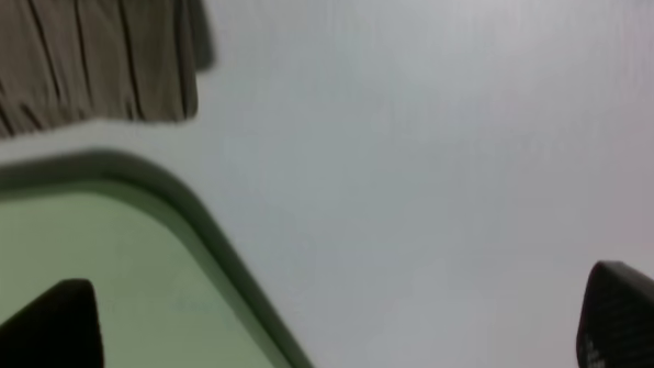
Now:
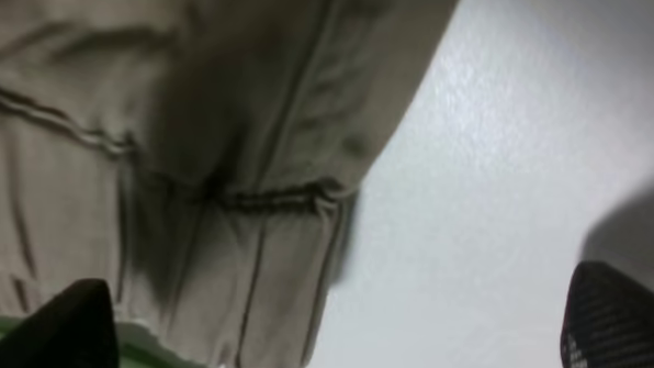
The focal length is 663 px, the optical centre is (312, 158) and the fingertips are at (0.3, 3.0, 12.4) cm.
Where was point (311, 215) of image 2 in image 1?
out of view
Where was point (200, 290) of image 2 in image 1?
[97, 61]
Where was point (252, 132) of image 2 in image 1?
out of view
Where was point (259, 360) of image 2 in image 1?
[154, 109]
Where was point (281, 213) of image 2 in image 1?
out of view
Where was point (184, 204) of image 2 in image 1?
out of view
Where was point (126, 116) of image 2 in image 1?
out of view
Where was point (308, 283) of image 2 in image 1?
[167, 42]
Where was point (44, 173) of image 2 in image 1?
out of view
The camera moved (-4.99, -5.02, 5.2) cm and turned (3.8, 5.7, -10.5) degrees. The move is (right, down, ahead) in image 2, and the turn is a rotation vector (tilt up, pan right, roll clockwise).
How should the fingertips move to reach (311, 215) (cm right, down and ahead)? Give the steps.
In image 1: out of view, so can't triangulate
Depth by eye ≈ 11.9 cm
Right of the camera = (x − centre x) × depth / focal length = (311 − 312) × 11.9 / 663 = 0.0 cm
Down from the camera = (y − centre y) × depth / focal length = (215 − 158) × 11.9 / 663 = 1.0 cm
From the fingertips = (right, down, depth) − fingertips = (0.0, 1.0, 11.9) − (0.3, 3.0, 12.4) = (-0.3, -2.0, -0.5) cm
Between the fingers? no
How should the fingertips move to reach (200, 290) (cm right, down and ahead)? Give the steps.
In image 1: (97, 61)
Lens distortion: small
Without the rotation = (97, 61) rotated by (-3.8, -5.7, 10.5) degrees = (42, 58)
Disparity in y = 58 − 290 = -232 px
Pixels from centre = 58 − 158 = -100 px
Depth = (focal length × move down − pixels from centre × move ahead) / disparity = (663 × (-5.02) − (-100) × 5.2) / (-232) = (-3328.26 − (-520)) / (-232) = -2808.26 / (-232) = 12.1 cm
Right of the camera = (x − centre x) × depth / focal length = (200 − 312) × 12.1 / 663 = -2.0 cm
Down from the camera = (y − centre y) × depth / focal length = (290 − 158) × 12.1 / 663 = 2.4 cm
From the fingertips = (right, down, depth) − fingertips = (-2.0, 2.4, 12.1) − (0.3, 3.0, 12.4) = (-2.3, -0.6, -0.3) cm
Between the fingers? maybe
